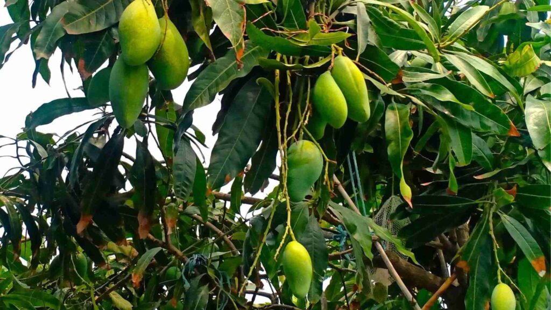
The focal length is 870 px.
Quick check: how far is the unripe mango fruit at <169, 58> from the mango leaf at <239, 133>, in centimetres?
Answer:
Estimated: 21 centimetres.
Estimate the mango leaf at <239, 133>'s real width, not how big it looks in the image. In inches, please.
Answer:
3 inches
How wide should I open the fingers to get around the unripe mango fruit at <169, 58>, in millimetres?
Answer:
Approximately 57 millimetres.
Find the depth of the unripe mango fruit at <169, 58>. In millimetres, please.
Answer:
Somewhere near 1332 millimetres.
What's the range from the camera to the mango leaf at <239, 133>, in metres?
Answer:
Depth: 1.48 metres.
